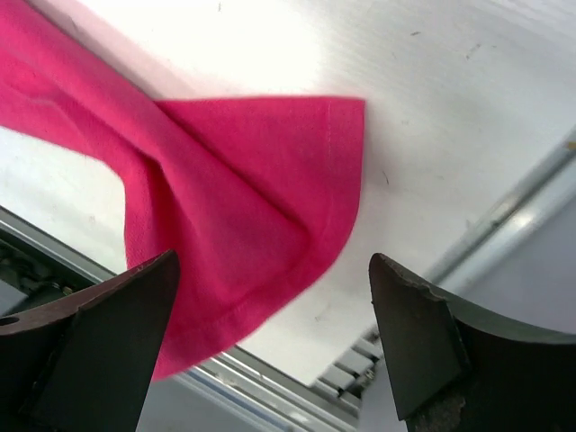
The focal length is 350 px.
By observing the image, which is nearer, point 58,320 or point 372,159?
point 58,320

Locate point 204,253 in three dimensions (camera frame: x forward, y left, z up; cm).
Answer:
(19.7, 4.7, -1.8)

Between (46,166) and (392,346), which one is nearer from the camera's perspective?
(392,346)

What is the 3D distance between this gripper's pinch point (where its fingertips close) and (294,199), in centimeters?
5.7

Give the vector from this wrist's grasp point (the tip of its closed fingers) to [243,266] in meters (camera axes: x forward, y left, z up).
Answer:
(0.049, 0.019, -0.009)

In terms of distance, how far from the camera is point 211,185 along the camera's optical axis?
188 mm

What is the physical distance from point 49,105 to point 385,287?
8.43 inches

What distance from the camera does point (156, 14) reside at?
0.174 meters

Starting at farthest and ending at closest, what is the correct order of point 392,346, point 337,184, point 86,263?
point 86,263, point 337,184, point 392,346

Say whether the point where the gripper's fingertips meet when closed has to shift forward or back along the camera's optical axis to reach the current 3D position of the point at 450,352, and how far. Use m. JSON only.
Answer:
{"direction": "back", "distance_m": 0.072}

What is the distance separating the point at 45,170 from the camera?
26.2cm

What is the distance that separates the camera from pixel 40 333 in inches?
2.60

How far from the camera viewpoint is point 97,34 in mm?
189

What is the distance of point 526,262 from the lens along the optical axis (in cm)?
18.4

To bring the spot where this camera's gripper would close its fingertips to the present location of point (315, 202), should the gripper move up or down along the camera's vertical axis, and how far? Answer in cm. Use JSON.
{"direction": "up", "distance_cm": 2.7}

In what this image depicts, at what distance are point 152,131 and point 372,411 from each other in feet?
0.901

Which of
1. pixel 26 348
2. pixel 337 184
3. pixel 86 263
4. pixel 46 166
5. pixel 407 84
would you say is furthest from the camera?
pixel 86 263

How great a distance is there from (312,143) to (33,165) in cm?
22.0

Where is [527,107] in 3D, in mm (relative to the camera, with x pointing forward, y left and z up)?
(146, -100, 48)

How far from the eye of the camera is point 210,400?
1.231ft

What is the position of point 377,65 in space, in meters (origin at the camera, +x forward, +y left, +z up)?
(0.155, -0.039, 0.069)

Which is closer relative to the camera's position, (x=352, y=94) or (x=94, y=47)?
(x=352, y=94)

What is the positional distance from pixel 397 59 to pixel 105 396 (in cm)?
16.1

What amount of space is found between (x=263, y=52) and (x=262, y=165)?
5.6 cm

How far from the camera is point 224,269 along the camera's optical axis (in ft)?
0.650

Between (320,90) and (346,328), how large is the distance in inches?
6.45

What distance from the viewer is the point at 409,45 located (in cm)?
14.7
